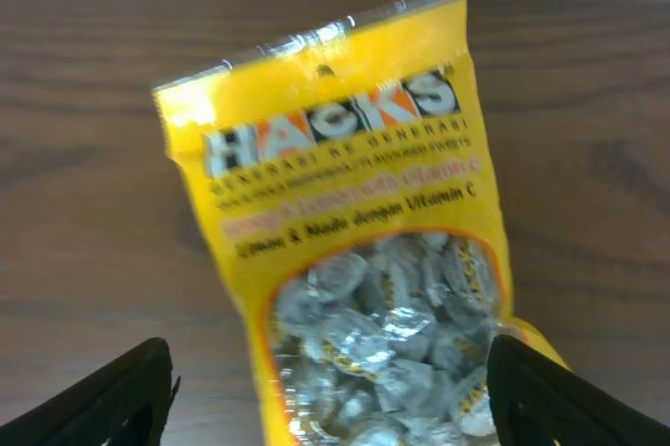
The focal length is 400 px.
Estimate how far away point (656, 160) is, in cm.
17.0
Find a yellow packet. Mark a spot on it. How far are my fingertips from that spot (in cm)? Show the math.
Where the fingertips would meet: at (323, 368), depth ≈ 9.5 cm
Yellow packet: at (325, 130), depth ≈ 13.6 cm
Forward = object depth − fingertip depth = 13.6 − 9.5 = 4.1 cm
Right of the fingertips ≈ 0.1 cm
Down from the fingertips ≈ -6.5 cm
Straight-line distance = √(forward² + right² + down²) = √(4.1² + 0.1² + (-6.5)²) = 7.7 cm
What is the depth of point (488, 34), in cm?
17.1
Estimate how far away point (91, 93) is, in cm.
15.4
